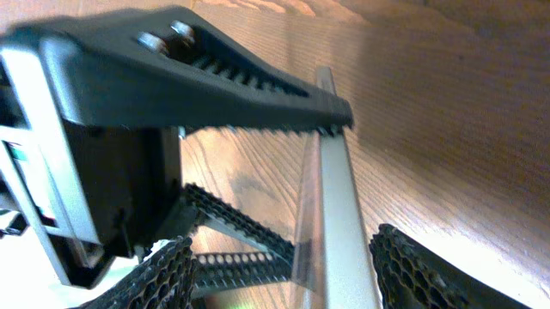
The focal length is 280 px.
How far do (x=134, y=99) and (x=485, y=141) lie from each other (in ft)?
0.55

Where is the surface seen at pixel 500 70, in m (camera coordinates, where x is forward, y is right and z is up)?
(0.146, 0.121, 0.044)

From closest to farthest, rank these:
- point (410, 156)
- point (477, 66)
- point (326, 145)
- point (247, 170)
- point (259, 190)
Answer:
point (326, 145), point (477, 66), point (410, 156), point (259, 190), point (247, 170)

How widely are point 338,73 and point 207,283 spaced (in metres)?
0.20

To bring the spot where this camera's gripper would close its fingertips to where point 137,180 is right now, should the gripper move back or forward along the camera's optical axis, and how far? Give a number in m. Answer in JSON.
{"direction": "forward", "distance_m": 0.026}

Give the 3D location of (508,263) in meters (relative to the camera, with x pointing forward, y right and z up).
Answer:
(0.132, 0.113, -0.053)

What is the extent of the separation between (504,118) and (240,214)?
147 millimetres

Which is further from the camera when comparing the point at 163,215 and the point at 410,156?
the point at 410,156

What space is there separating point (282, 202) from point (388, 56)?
0.16m

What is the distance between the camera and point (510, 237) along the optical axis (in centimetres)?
13.2

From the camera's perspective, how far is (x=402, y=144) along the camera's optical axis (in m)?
0.19

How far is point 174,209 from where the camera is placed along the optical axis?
0.15 meters

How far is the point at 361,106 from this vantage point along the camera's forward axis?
0.22 meters

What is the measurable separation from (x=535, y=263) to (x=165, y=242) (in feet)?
0.56

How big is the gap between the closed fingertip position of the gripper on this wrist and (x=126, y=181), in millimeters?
59

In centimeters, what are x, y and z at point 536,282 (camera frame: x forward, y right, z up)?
(12.3, 11.7, -5.8)

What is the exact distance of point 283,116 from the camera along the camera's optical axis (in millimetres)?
75

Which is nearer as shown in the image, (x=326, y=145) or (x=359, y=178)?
(x=326, y=145)

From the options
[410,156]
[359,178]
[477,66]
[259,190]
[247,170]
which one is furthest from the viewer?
[247,170]

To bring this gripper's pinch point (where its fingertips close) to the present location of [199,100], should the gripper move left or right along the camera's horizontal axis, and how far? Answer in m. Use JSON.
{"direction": "left", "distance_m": 0.017}

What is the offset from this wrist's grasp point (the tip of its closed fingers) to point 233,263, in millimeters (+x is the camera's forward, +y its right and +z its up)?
(32, -18, -15)

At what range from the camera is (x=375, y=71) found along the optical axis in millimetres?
213

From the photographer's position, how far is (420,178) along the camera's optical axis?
0.564 feet

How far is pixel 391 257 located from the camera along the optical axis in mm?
76

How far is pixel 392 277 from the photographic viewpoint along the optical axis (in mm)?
69

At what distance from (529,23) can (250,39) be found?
12.54 inches

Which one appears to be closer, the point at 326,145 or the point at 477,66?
the point at 326,145
